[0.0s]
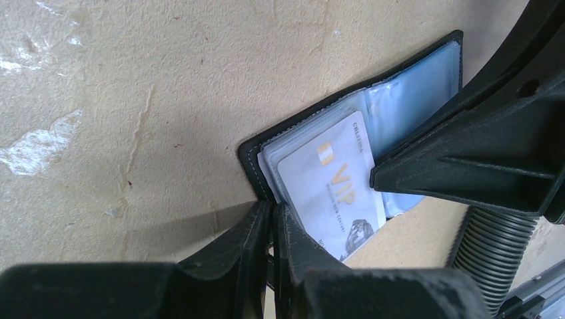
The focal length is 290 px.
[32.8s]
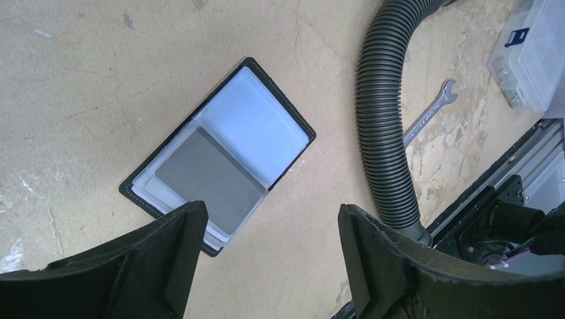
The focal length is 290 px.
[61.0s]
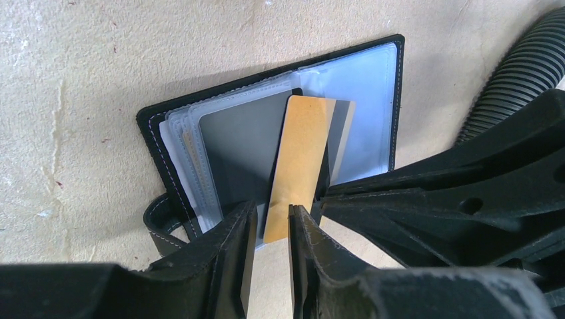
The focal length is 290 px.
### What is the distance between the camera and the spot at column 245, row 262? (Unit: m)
Roughly 0.121 m.

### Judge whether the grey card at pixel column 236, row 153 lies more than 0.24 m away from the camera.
No.

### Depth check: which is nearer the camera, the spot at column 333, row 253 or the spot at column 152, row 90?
The spot at column 333, row 253.

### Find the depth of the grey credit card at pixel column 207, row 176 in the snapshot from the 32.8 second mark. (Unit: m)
Roughly 0.244 m.

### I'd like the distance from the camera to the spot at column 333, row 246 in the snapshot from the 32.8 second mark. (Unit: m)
Roughly 0.339 m.

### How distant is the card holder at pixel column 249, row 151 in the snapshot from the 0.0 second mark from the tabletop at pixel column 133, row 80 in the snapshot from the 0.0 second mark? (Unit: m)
Roughly 0.055 m.

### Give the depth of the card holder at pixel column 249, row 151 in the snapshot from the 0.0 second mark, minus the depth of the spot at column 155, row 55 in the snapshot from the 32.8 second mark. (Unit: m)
-0.092 m.

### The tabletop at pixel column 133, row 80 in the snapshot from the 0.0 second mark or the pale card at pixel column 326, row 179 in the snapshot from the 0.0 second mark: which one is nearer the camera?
The tabletop.

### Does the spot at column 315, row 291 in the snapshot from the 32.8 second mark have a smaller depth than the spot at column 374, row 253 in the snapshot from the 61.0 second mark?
No.

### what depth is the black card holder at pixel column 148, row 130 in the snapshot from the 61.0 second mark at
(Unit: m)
Roughly 0.121 m.

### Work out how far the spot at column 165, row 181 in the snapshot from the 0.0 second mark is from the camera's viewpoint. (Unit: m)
Roughly 0.123 m.

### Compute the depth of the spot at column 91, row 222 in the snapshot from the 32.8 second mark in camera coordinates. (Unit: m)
Roughly 0.218 m.

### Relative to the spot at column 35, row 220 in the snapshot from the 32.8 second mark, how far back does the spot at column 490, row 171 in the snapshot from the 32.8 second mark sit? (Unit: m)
Roughly 0.292 m.

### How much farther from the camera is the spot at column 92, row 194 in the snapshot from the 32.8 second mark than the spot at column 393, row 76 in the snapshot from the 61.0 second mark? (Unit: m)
0.036 m.

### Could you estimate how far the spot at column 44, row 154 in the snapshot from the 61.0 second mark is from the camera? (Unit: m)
Roughly 0.107 m.

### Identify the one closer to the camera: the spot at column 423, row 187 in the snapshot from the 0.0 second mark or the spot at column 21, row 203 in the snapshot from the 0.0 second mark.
The spot at column 21, row 203 in the snapshot from the 0.0 second mark.

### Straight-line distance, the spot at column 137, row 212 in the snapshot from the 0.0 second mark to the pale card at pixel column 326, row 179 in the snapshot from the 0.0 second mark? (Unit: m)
Roughly 0.091 m.

